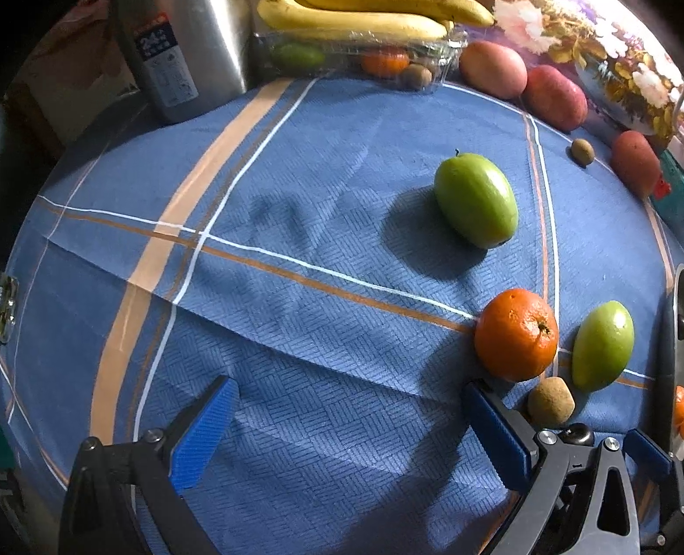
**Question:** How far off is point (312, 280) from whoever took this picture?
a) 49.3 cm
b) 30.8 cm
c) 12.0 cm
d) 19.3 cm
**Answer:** c

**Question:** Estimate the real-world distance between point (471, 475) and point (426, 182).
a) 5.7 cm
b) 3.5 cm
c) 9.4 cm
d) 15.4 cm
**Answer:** d

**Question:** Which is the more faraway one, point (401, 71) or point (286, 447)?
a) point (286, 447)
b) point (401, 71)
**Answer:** b

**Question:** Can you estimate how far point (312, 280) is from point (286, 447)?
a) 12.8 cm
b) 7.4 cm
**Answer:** b

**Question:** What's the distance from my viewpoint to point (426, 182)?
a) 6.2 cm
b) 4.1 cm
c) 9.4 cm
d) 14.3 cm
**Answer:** d

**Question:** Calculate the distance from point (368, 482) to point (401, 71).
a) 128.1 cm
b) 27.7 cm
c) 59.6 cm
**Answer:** b

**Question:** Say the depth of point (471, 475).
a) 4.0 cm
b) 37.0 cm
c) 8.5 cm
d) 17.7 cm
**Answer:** c

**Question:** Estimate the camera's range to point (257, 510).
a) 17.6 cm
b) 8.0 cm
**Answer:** b

